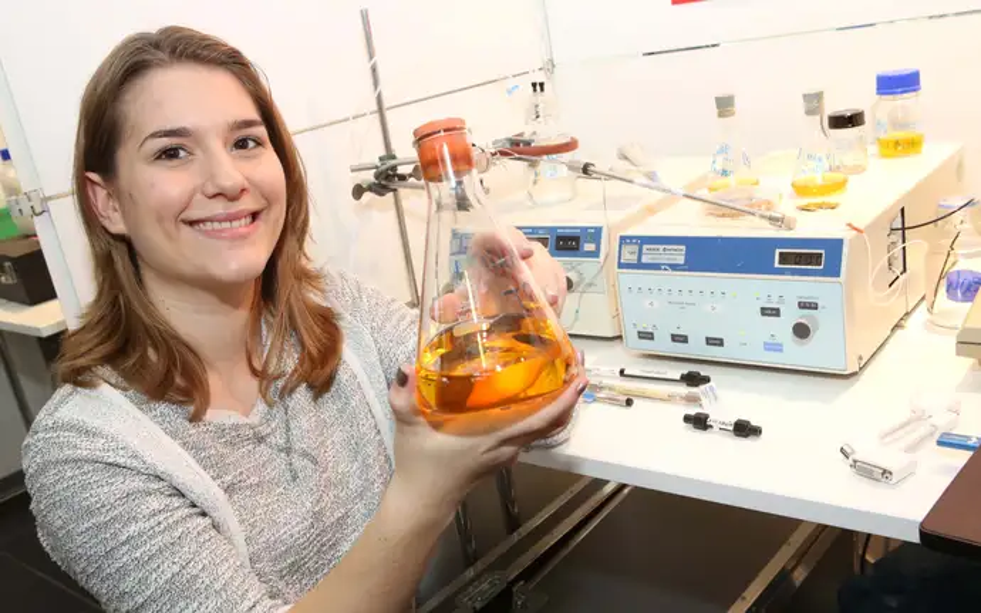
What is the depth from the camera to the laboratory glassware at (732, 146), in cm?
152.0
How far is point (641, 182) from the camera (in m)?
1.308
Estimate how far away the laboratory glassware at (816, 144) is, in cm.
142.3
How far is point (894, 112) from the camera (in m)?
1.521
